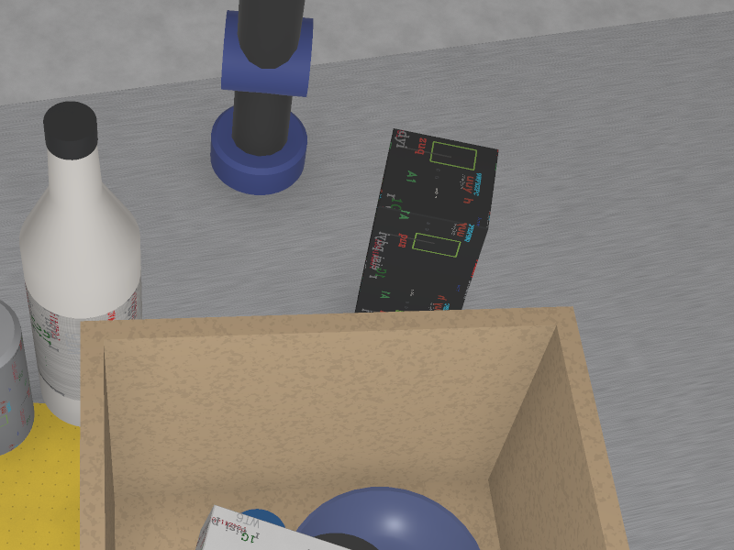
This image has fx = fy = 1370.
hey which is further back, point (504, 212) or the bottle at (75, 256)
Answer in JSON.
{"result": "point (504, 212)"}
Straight-line distance, the bottle at (75, 256) to the box at (428, 225) in centimetres? Answer in JSON.
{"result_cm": 23.1}
Need the farther of point (528, 232) and the box at (428, 225) from the camera. Answer in JSON.
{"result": "point (528, 232)"}
Between point (562, 386) and point (295, 170), what's closest to the camera? Answer in JSON.
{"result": "point (562, 386)"}
